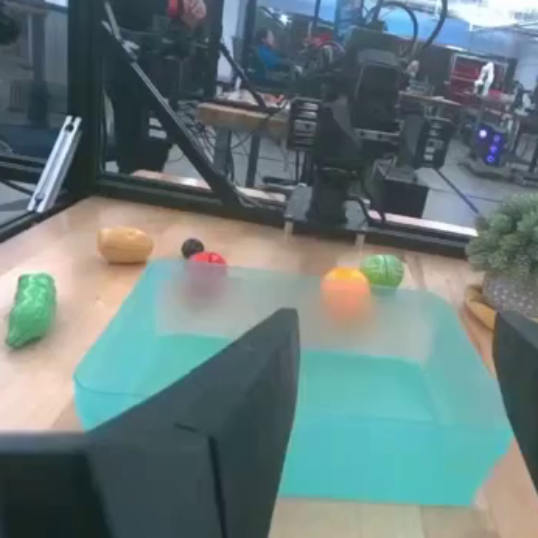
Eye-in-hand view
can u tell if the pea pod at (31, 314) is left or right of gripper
left
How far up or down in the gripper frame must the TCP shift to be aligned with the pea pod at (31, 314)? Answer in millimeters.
down: 121
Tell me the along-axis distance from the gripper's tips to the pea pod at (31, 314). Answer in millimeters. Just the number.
250
